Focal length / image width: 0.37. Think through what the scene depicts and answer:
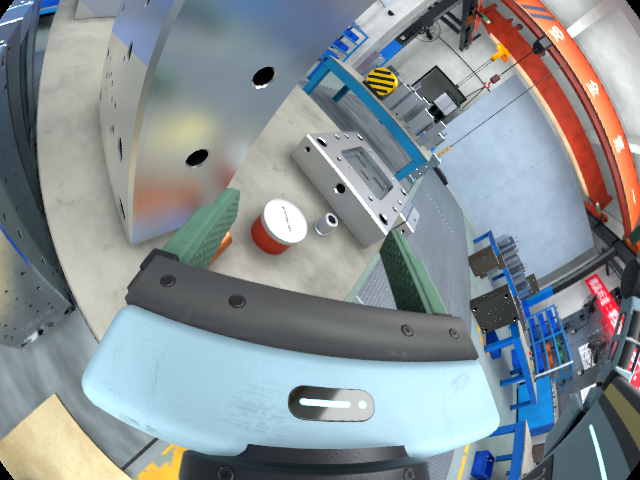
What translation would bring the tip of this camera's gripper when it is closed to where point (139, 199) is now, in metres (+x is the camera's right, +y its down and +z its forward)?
(-0.153, -0.024, 0.008)

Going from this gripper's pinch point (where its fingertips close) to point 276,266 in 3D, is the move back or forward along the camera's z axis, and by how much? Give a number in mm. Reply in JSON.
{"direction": "forward", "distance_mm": 187}

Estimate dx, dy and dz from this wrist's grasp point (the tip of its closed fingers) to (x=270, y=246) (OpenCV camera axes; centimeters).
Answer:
(-6.6, 2.1, 17.3)

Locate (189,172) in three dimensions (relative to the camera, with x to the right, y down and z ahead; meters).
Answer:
(-0.117, -0.061, 0.182)

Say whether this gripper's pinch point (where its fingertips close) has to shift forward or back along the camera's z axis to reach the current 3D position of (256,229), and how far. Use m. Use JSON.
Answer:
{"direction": "forward", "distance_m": 0.172}

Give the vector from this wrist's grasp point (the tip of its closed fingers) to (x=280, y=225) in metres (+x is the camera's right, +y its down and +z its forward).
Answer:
(-0.050, -0.008, 0.163)

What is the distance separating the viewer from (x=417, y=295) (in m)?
0.105

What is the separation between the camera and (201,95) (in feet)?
0.383

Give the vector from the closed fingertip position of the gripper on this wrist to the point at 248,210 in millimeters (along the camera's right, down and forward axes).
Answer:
(-108, -35, 201)

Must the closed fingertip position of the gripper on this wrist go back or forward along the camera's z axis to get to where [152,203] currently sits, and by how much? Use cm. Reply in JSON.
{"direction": "forward", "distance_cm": 2.7}

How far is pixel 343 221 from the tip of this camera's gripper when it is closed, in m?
0.352

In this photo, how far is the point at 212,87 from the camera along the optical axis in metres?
0.117

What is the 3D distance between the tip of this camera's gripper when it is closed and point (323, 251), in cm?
27.0

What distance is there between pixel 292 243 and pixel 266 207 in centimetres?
6.1

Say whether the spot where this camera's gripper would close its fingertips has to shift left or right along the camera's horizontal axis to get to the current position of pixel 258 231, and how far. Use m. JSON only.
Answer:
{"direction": "left", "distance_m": 0.083}

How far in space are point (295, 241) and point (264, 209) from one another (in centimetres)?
6.1

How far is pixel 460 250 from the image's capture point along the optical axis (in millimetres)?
3448

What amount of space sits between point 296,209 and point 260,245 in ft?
0.253

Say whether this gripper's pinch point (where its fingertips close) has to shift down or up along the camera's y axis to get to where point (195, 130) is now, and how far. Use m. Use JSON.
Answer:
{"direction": "up", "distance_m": 0.069}

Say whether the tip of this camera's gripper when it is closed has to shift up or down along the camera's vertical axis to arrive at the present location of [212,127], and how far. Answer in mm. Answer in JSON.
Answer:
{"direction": "up", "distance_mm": 75}
